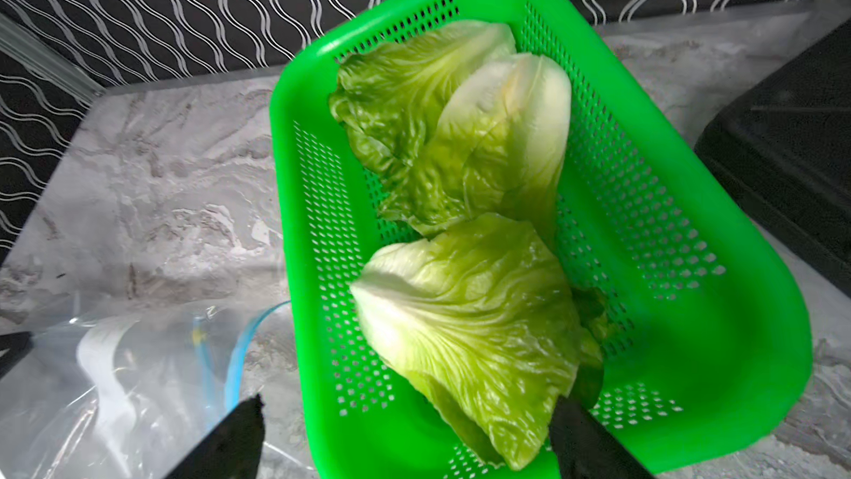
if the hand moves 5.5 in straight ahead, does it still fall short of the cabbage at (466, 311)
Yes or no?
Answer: no
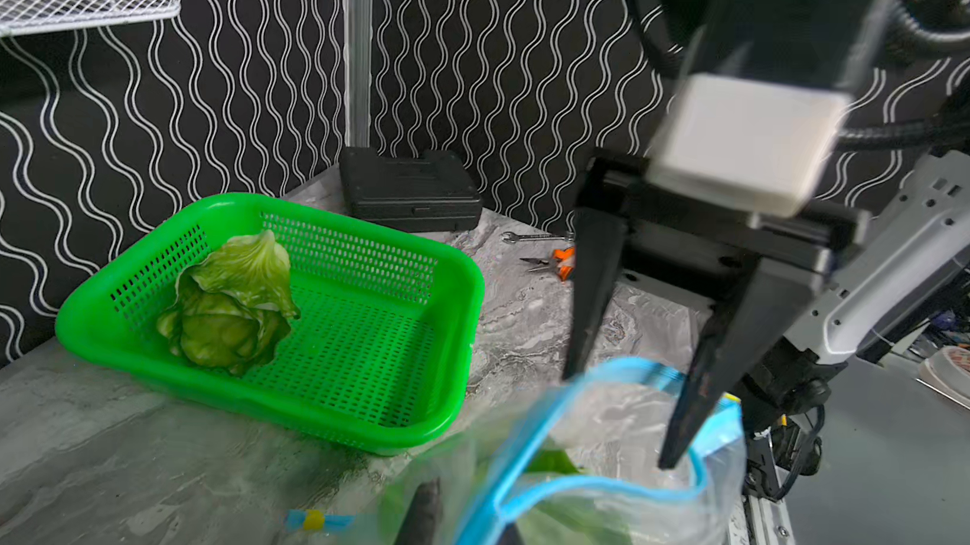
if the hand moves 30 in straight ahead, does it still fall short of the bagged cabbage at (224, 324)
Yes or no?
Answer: no
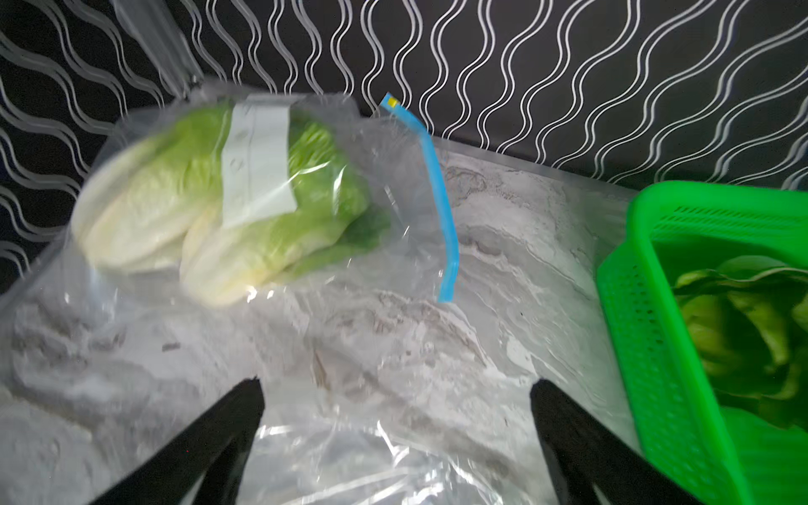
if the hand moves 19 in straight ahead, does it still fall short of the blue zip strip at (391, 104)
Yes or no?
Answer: no
